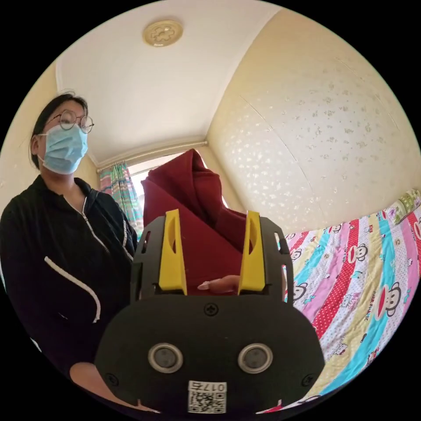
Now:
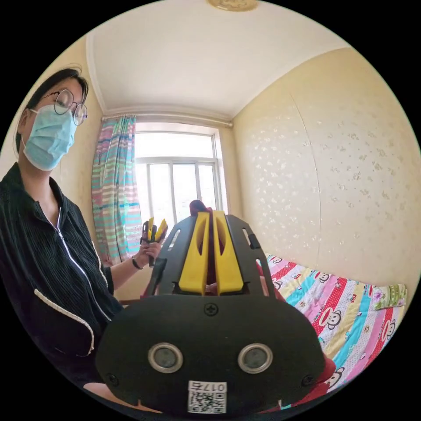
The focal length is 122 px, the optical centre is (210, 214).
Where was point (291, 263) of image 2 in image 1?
[304, 232]
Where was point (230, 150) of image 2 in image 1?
[213, 163]
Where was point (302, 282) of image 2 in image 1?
[319, 240]
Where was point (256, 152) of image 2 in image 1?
[234, 155]
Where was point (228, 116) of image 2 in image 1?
[201, 136]
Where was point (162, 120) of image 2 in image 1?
[149, 159]
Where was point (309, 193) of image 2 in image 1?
[289, 166]
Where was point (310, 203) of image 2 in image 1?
[294, 173]
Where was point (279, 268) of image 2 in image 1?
[295, 241]
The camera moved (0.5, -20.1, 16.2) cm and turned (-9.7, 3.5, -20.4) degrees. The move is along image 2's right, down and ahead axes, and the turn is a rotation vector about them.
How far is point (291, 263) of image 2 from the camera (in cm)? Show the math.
In image 1: (304, 232)
Lens distortion: too large to triangulate
Depth by eye ≈ 122.0 cm
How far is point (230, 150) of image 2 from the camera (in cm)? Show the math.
In image 1: (213, 163)
Lens distortion: too large to triangulate
Depth by eye ≈ 199.8 cm
